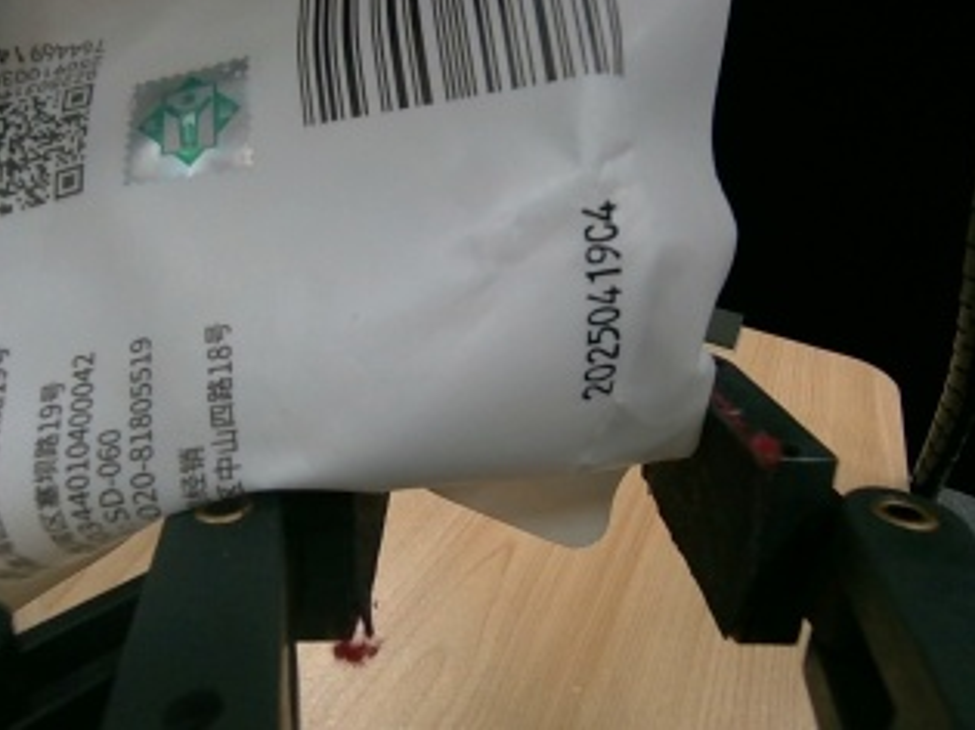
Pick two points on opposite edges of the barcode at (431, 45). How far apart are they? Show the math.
True span ~ 3.0 cm
Edge pixels: (298, 57), (622, 30)
Apparent span = sqrt((622 - 298)**2 + (57 - 30)**2) = 325 px
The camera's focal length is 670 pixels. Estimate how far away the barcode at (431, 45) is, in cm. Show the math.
Distance from the camera = focal length * true span / apparent span = 670 * 3.0 / 325 = 6.2 cm
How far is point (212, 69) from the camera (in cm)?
6.5
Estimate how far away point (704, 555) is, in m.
0.08
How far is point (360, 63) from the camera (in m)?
0.06
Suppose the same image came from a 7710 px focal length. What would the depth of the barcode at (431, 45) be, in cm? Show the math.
Distance from the camera = focal length * true span / apparent span = 7710 * 3.0 / 325 = 71.2 cm
